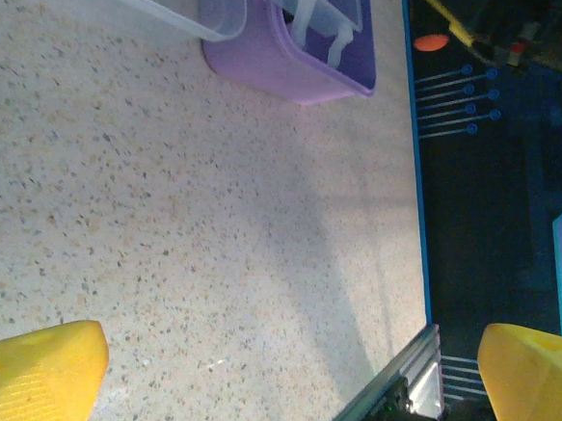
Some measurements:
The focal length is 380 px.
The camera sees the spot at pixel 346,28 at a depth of 23.8 centimetres.
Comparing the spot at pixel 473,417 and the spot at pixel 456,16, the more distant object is the spot at pixel 473,417.
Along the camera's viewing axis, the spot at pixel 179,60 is 24.6 centimetres out.
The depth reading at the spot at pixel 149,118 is 22.5 centimetres.
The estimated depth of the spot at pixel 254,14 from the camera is 22.4 centimetres.
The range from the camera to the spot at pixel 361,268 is 45.5 centimetres.
